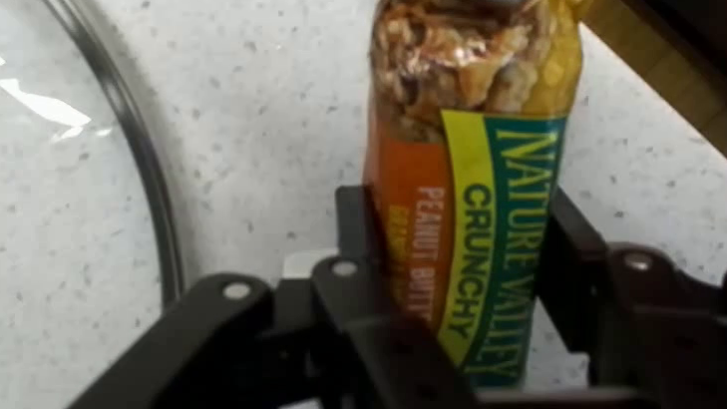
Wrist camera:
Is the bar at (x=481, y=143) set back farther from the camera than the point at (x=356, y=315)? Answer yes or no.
yes
